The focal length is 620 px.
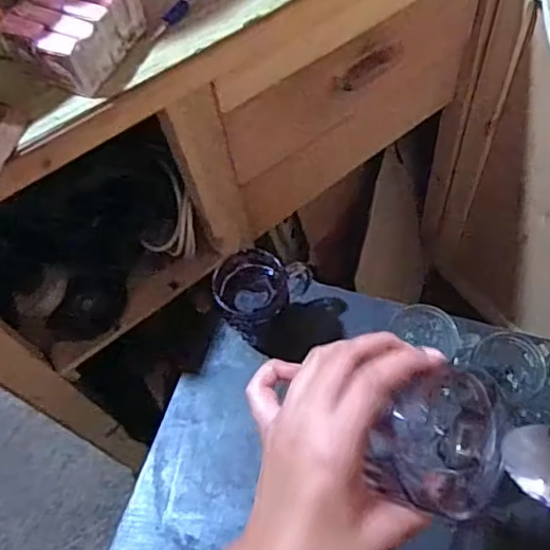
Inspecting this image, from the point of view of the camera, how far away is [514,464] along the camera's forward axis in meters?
0.309

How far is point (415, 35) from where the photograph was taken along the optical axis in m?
0.768

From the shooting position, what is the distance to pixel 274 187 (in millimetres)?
836

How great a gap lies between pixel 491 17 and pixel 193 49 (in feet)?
1.563

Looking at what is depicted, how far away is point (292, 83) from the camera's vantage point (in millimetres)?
688

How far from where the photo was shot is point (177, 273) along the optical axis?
852 mm

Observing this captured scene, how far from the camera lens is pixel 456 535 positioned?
622mm

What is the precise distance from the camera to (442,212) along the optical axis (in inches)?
48.81

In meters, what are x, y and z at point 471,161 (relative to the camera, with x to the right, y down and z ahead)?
(0.355, -0.204, 1.063)

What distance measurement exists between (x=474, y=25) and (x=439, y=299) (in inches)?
26.87

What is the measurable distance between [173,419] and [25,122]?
0.358 meters

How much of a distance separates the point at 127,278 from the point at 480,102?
597 mm

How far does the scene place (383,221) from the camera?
1.087 metres

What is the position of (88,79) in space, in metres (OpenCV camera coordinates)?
(-0.150, -0.165, 0.550)

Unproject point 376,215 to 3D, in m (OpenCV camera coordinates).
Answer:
(0.178, -0.103, 1.037)

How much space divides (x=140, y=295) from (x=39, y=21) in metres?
0.390

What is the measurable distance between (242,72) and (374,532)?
1.541 ft

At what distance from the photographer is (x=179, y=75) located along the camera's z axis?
58.4 centimetres
